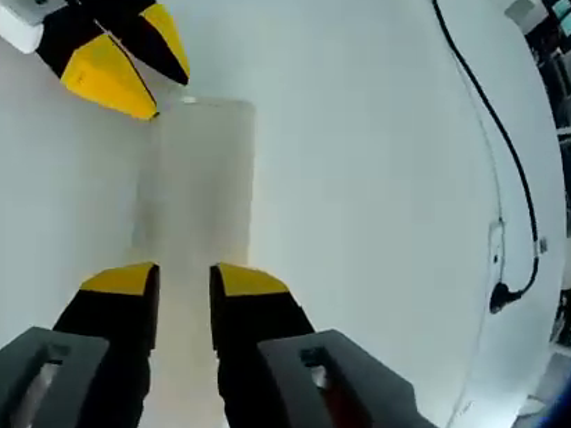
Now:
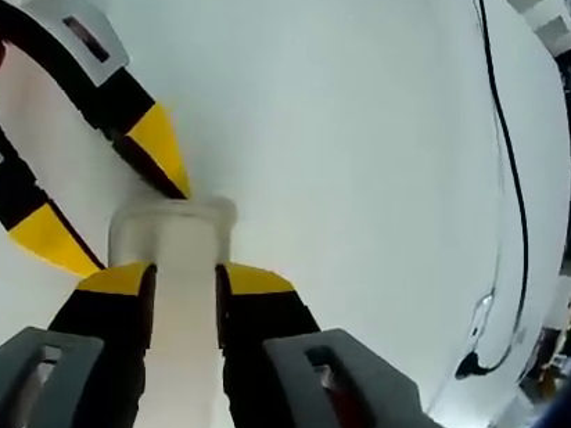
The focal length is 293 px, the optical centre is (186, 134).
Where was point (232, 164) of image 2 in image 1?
[231, 98]
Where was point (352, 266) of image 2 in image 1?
[356, 184]
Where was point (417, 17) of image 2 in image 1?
out of view
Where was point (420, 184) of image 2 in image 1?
[398, 115]
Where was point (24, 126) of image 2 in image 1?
[49, 85]
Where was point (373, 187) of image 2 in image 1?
[356, 115]
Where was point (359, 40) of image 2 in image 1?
[320, 9]
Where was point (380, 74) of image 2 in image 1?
[342, 32]
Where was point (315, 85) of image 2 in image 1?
[289, 40]
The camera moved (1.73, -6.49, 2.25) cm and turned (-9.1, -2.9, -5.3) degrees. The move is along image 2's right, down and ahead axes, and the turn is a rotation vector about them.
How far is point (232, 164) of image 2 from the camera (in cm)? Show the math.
In image 1: (231, 98)
Lens distortion: small
With the camera's turn undone = (231, 98) rotated by (9.1, 2.9, 5.3) degrees = (254, 54)
Parallax in y = 54 - 164 = -110 px
Pixels from centre = 54 - 134 = -80 px
Depth = (focal length * move down - pixels from centre * move ahead) / parallax = (293 * (-6.49) - (-80) * 2.25) / (-110) = (-1901.57 - (-180)) / (-110) = -1721.57 / (-110) = 15.7 cm
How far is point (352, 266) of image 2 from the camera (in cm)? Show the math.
In image 1: (356, 184)
Lens distortion: too large to triangulate
Estimated depth ~ 14.8 cm
